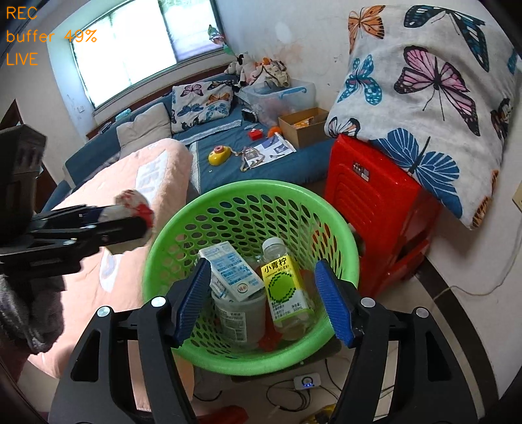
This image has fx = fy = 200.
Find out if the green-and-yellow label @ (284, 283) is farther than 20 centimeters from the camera Yep
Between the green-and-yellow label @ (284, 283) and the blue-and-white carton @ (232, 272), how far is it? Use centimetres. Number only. 8.2
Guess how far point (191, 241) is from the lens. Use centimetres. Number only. 31.6
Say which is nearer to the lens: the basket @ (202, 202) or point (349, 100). basket @ (202, 202)
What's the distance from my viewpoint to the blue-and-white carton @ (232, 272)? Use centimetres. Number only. 30.1
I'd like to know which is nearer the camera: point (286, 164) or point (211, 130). point (286, 164)
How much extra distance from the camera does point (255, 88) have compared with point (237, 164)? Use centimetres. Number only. 28.2
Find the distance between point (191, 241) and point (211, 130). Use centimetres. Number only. 126.2
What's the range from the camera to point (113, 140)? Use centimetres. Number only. 155.9
